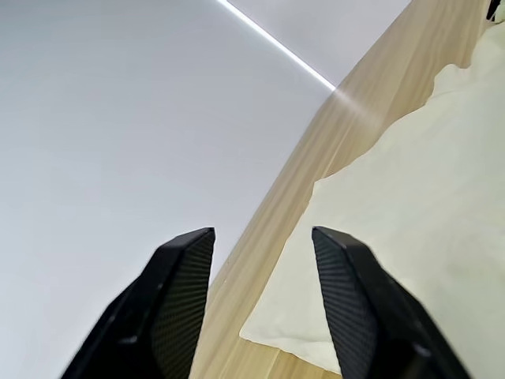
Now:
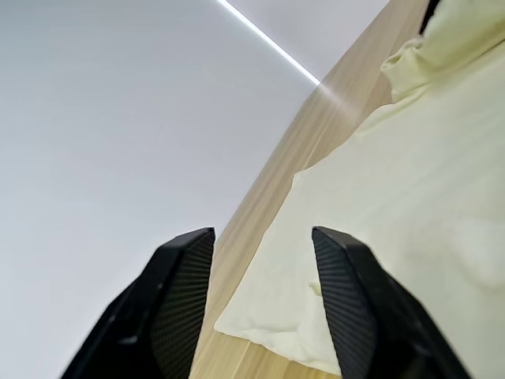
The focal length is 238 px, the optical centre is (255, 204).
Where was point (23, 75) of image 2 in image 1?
[52, 90]
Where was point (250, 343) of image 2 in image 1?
[280, 352]
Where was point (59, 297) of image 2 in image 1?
[87, 302]
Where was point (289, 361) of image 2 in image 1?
[324, 371]
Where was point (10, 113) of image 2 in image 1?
[41, 127]
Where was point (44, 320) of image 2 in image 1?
[73, 324]
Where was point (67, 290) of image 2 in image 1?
[94, 296]
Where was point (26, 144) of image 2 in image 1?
[56, 156]
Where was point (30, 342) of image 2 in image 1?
[59, 346]
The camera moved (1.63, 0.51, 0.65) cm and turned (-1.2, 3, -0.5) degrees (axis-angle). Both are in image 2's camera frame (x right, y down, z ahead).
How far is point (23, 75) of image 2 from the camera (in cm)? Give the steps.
In image 1: (52, 90)
Lens distortion: small
With the camera's turn undone = (52, 90) rotated by (1.2, -3, 0.5) degrees = (28, 76)
Shift in x = 28 - 23 = 5 px, too small to triangulate
Estimated depth ≈ 55.9 cm
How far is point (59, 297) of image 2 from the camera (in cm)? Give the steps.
In image 1: (87, 302)
Lens distortion: small
With the camera's turn undone = (87, 302) rotated by (1.2, -3, 0.5) degrees = (68, 298)
Shift in x = 68 - 59 = 9 px, too small to triangulate
Estimated depth ≈ 50.9 cm
